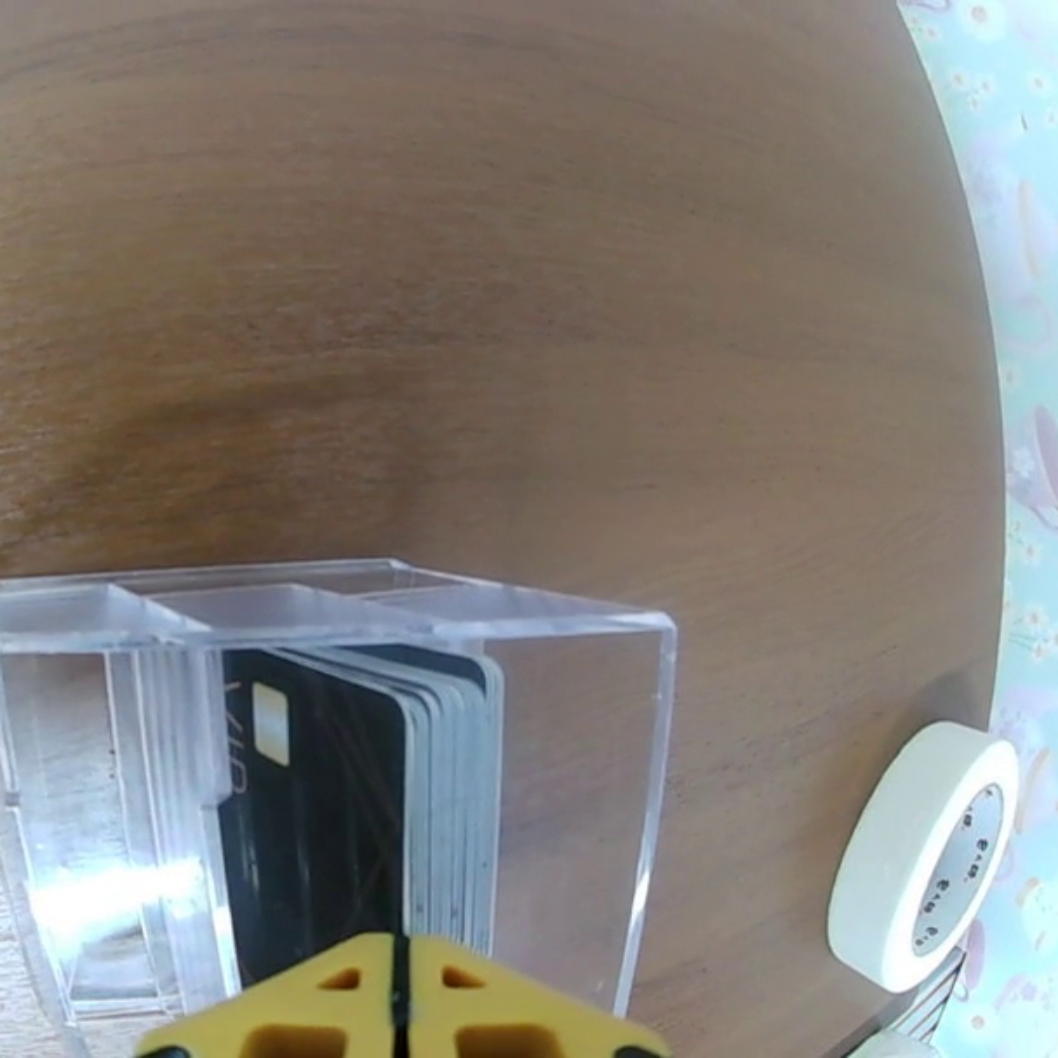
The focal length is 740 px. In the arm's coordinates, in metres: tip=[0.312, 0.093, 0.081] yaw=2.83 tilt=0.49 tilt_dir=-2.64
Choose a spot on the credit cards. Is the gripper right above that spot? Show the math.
Credit cards: at (350, 801)
Going straight down, the gripper lands at: (403, 893)
Error right in the image ≈ -0.004 m
Error up in the image ≈ 0.012 m
Image right, in the arm's axes = (cos(yaw), sin(yaw)) = (cos(2.83), sin(2.83)) = (-0.952, 0.307)
Image up, in the arm's axes = (-sin(yaw), cos(yaw)) = (-0.307, -0.952)
Move = error right · image right + error up · image up = -0.004 · (-0.952, 0.307) + 0.012 · (-0.307, -0.952) = (0.000, -0.013) m
New position = tip + move = (0.312, 0.093) + (0.000, -0.013) = (0.312, 0.080) m
Distance to move = √(0.000² + (-0.013)²) = 0.013 m
Lined up (within 0.02 m)? 0.013 < 0.02, so yes
